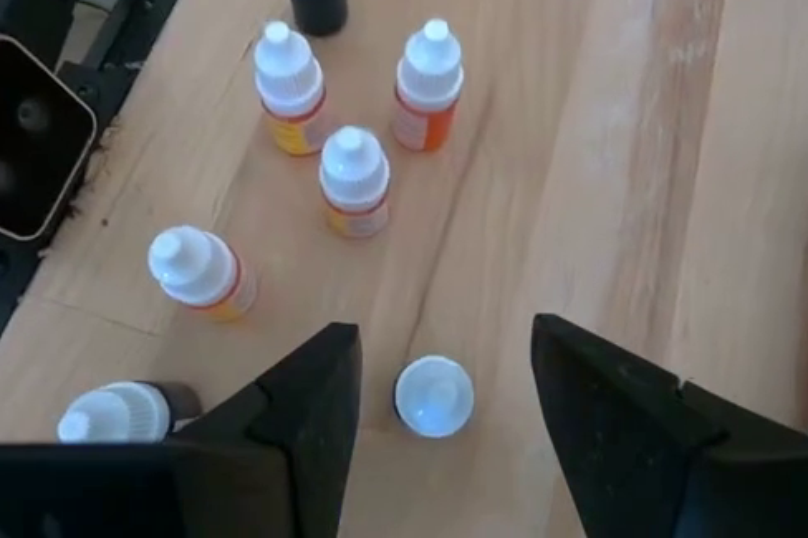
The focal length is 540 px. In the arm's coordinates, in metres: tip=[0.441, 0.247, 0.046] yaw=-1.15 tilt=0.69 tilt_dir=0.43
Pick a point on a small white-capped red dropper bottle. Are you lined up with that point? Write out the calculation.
Small white-capped red dropper bottle: at (429, 67)
Going straight down, the gripper lands at: (434, 360)
Offset right in the picture ≈ -0.002 m
Offset up in the picture ≈ 0.068 m
Picture right, in the arm's axes = (cos(yaw), sin(yaw)) = (cos(-1.15), sin(-1.15)) = (0.408, -0.913)
Picture up, in the arm's axes = (-sin(yaw), cos(yaw)) = (0.913, 0.408)
Move = offset right × picture right + offset up × picture up = -0.002 × (0.408, -0.913) + 0.068 × (0.913, 0.408) = (0.061, 0.030) m
New position = tip + move = (0.441, 0.247) + (0.061, 0.030) = (0.502, 0.277) m
Distance to move = √(0.061² + 0.030²) = 0.068 m
Lined up (within 0.02 m)? 0.068 ≥ 0.02, so no
